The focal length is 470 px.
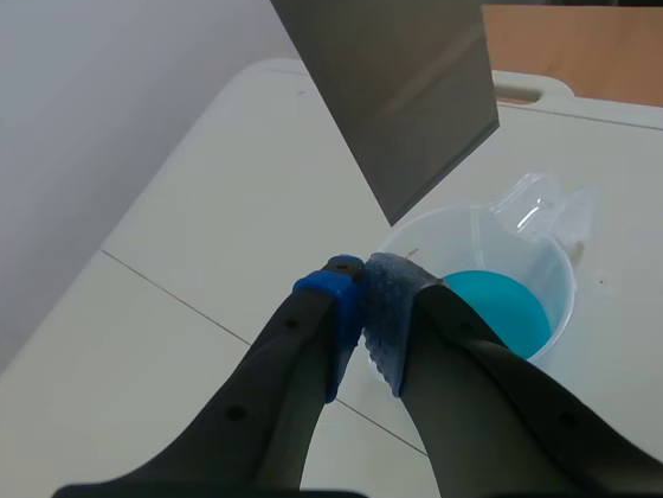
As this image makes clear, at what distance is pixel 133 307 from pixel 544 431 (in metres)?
0.39

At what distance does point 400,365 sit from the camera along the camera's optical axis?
0.11m

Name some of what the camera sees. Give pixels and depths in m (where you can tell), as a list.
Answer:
- blue beaker [495, 289]
- plate [396, 78]: 0.115 m

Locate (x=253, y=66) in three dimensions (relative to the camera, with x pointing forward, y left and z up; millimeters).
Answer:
(518, 86, 202)

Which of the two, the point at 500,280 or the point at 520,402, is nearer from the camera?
the point at 520,402

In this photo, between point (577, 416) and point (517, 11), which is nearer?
point (577, 416)

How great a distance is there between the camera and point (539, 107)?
0.35 meters

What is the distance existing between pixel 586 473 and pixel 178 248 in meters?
0.40

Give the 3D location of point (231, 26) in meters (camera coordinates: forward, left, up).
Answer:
(0.667, 0.143, 0.318)

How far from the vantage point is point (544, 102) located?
351mm

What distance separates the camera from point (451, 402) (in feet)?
0.29

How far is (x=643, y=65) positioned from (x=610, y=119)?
0.38 m

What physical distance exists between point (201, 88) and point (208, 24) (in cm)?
8.5

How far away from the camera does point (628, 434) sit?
0.749 ft

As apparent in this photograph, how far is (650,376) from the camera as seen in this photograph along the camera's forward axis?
238mm

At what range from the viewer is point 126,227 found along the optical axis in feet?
1.50

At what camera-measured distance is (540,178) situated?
9.30 inches

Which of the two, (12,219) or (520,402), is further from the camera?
(12,219)
